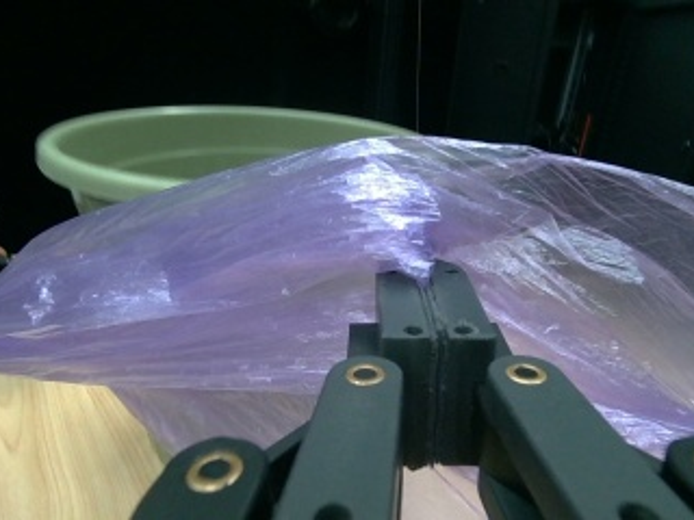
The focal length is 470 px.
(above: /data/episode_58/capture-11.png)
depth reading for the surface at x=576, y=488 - 0.05 meters.
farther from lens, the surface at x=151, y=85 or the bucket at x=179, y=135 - The surface at x=151, y=85.
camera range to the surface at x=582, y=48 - 1.82 meters.
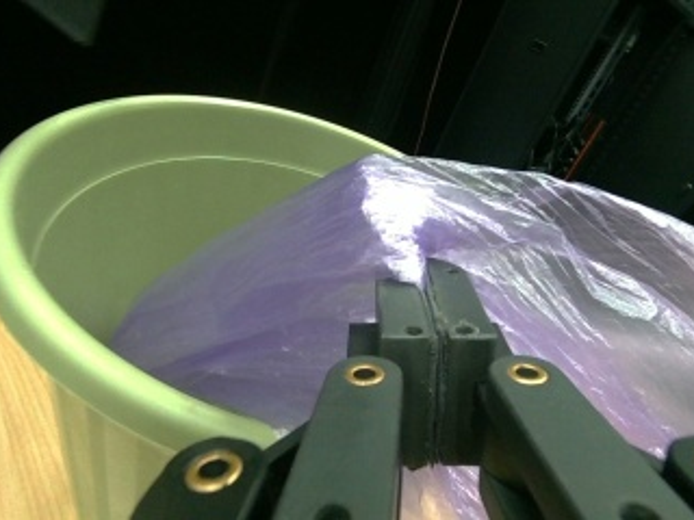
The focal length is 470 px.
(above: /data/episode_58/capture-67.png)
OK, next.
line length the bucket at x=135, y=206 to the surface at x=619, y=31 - 2.01 meters.
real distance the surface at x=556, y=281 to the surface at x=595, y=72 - 2.01 meters.
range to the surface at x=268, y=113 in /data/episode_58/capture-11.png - 0.37 meters.
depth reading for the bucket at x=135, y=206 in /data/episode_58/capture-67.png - 0.23 meters.
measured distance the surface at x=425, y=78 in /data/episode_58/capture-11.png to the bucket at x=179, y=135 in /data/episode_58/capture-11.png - 1.36 meters.
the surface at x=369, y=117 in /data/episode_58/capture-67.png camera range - 1.54 meters.
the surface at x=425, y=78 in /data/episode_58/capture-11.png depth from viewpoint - 1.54 meters.
